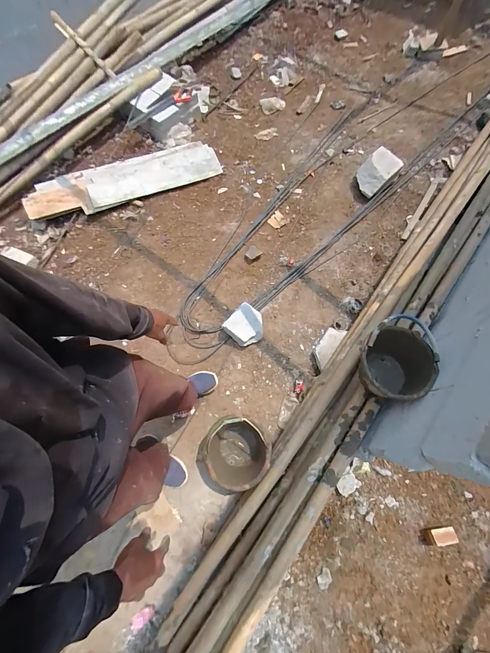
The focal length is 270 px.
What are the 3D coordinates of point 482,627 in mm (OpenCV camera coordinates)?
(943, 1196, 1092)

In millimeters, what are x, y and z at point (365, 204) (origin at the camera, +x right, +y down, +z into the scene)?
(774, -787, 1769)

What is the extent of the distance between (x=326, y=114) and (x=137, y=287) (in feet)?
6.25

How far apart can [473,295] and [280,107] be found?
185.9cm

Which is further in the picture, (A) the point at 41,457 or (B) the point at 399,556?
(B) the point at 399,556

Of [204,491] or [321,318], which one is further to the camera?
[321,318]

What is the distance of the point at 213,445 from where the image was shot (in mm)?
1313

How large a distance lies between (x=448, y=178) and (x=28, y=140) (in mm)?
2613

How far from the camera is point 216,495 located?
1.23 m

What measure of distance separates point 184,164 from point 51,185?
0.82m

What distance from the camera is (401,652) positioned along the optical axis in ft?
3.45

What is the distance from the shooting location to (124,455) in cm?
54.3

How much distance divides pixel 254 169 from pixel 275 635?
2.44 meters

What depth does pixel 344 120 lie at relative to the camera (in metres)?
2.05

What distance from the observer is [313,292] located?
5.253 ft

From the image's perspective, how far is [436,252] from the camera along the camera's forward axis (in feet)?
4.57

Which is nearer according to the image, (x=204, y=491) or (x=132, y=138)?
(x=204, y=491)

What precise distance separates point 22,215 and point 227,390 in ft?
5.26

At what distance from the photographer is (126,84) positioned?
71.77 inches

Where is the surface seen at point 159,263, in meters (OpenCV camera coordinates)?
(-0.506, -0.374, 1.628)

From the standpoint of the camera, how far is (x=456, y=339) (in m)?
1.04

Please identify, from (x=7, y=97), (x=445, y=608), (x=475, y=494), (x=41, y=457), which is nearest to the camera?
(x=41, y=457)

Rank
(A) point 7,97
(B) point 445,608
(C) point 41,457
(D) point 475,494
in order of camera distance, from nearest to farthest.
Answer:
(C) point 41,457, (B) point 445,608, (D) point 475,494, (A) point 7,97
